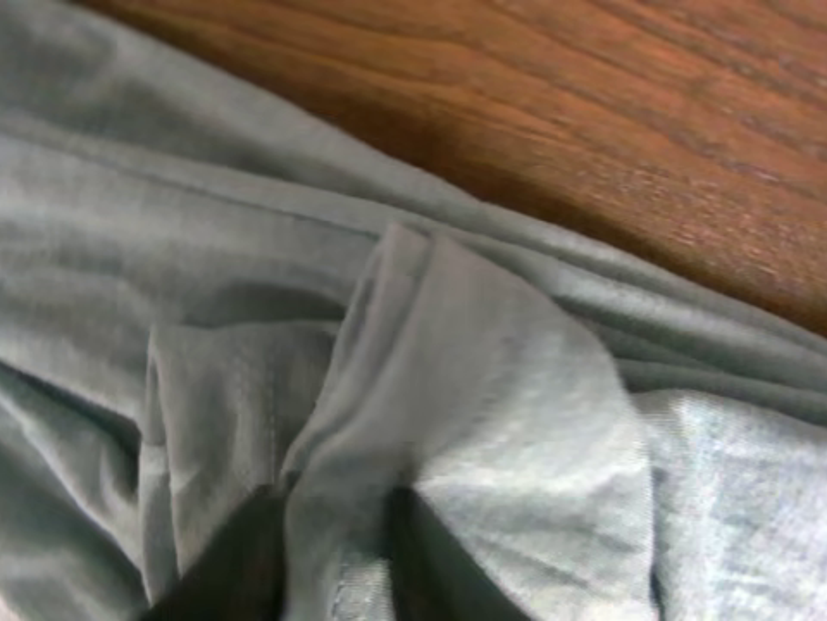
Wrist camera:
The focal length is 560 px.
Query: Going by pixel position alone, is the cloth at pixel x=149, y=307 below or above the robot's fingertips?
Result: above
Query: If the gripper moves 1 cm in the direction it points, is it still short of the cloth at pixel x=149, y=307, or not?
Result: yes
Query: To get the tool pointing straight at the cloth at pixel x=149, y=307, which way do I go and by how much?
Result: 3.5 cm left, 2.6 cm up
